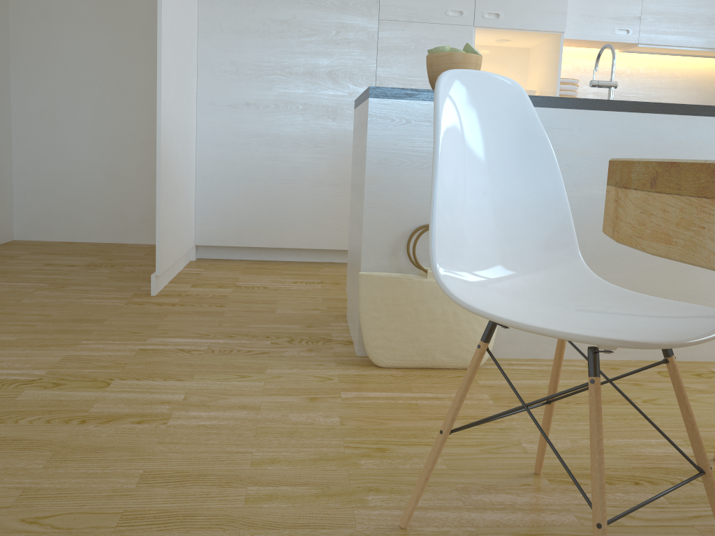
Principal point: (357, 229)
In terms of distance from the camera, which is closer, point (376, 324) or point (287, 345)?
point (376, 324)

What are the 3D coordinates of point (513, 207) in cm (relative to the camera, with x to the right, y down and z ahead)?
(32, -4, 128)

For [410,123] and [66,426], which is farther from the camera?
[410,123]

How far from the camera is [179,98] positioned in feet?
10.7

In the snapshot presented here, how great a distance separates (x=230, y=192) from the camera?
3.88 meters

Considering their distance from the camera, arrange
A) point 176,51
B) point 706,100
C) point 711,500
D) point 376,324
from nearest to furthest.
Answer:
point 711,500, point 376,324, point 176,51, point 706,100

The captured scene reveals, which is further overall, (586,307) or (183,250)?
(183,250)

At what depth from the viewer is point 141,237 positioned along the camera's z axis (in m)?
4.46

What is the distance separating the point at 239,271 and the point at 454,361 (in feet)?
6.11

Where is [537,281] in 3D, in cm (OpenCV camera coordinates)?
(37, 11, 126)

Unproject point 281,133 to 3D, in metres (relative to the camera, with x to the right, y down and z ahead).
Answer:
(-0.47, -0.60, 3.86)

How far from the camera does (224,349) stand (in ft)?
7.29

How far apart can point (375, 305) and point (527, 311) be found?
0.99 metres

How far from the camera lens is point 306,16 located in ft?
12.4

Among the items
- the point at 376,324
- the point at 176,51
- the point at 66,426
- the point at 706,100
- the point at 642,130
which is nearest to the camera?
the point at 66,426

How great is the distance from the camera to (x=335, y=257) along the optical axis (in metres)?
4.08

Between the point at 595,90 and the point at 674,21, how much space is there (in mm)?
670

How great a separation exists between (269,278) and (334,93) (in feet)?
4.08

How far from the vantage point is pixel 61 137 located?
4326mm

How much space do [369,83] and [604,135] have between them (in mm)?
1947

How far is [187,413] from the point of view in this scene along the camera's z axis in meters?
1.68

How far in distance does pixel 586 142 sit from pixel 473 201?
1.17 m

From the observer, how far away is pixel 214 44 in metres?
3.76
